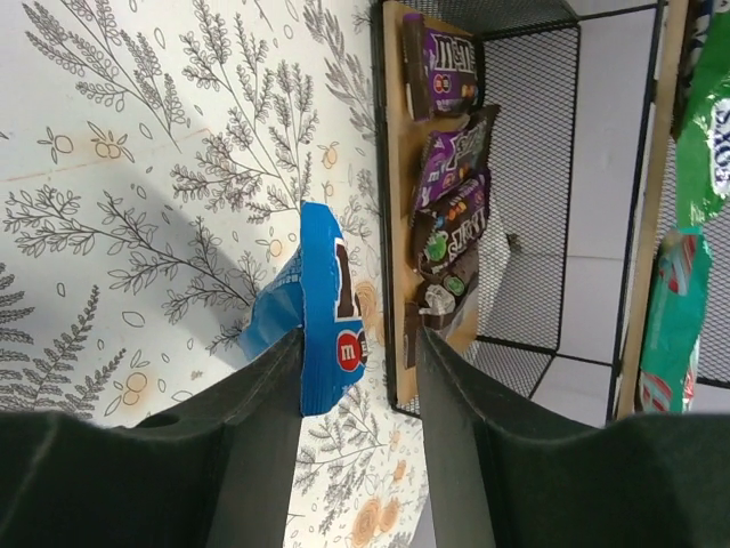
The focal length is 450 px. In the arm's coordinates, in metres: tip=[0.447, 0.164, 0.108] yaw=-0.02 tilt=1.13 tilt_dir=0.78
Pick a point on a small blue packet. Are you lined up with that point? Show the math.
Small blue packet: pixel (313, 296)
Going straight down, the gripper lands at: (192, 301)
Error right in the picture ≈ -0.015 m, after correcting for the viewing angle (in raw pixels, the point is right of the landing spot)
Error up in the picture ≈ 0.015 m
Picture right, in the arm's axes = (cos(yaw), sin(yaw)) = (cos(-0.02), sin(-0.02)) = (1.000, -0.020)
Picture up, in the arm's axes = (-sin(yaw), cos(yaw)) = (0.020, 1.000)
Move = error right × picture right + error up × picture up = -0.015 × (1.000, -0.020) + 0.015 × (0.020, 1.000) = (-0.015, 0.015) m
Target = tip + move = (0.447, 0.164) + (-0.015, 0.015) = (0.432, 0.179) m
Length of the move = √((-0.015)² + 0.015²) = 0.021 m
Lined up (within 0.02 m)? 0.021 ≥ 0.02, so no
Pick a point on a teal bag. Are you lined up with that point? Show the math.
Teal bag: pixel (678, 301)
Going straight down, the gripper lands at: (192, 301)
Error right in the picture ≈ 0.161 m
Error up in the picture ≈ -0.008 m
Picture right, in the arm's axes = (cos(yaw), sin(yaw)) = (cos(-0.02), sin(-0.02)) = (1.000, -0.020)
Picture up, in the arm's axes = (-sin(yaw), cos(yaw)) = (0.020, 1.000)
Move = error right × picture right + error up × picture up = 0.161 × (1.000, -0.020) + (-0.008) × (0.020, 1.000) = (0.161, -0.011) m
Target = tip + move = (0.447, 0.164) + (0.161, -0.011) = (0.608, 0.153) m
Length of the move = √(0.161² + (-0.011)²) = 0.161 m
Lined up (within 0.02 m)? 0.161 ≥ 0.02, so no
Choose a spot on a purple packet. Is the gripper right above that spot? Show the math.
Purple packet: pixel (445, 67)
Going straight down, the gripper lands at: (192, 301)
Error right in the picture ≈ 0.183 m
Error up in the picture ≈ 0.135 m
Picture right, in the arm's axes = (cos(yaw), sin(yaw)) = (cos(-0.02), sin(-0.02)) = (1.000, -0.020)
Picture up, in the arm's axes = (-sin(yaw), cos(yaw)) = (0.020, 1.000)
Move = error right × picture right + error up × picture up = 0.183 × (1.000, -0.020) + 0.135 × (0.020, 1.000) = (0.186, 0.131) m
Target = tip + move = (0.447, 0.164) + (0.186, 0.131) = (0.633, 0.295) m
Length of the move = √(0.186² + 0.131²) = 0.228 m
Lined up (within 0.02 m)? 0.228 ≥ 0.02, so no
